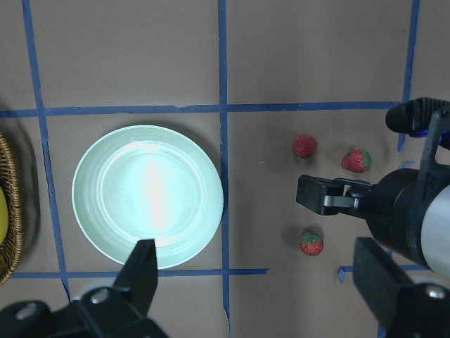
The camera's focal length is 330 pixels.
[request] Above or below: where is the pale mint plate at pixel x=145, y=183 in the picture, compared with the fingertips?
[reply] above
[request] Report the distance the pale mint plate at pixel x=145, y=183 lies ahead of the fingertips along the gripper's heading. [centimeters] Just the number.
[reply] 28.0
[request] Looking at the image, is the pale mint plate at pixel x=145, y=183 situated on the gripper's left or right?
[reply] left
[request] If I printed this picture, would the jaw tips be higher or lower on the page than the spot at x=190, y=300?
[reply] higher
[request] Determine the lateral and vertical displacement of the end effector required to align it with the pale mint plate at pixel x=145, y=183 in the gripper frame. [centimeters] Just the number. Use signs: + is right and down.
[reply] -13.2, 4.1
